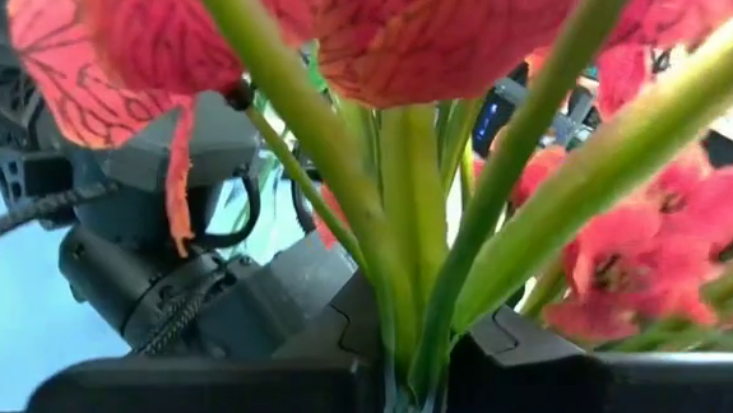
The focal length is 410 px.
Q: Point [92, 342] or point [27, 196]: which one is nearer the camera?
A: Point [27, 196]
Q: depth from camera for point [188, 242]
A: Approximately 193 millimeters
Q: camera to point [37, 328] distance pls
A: Approximately 296 millimeters
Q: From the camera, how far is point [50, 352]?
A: Approximately 285 millimeters
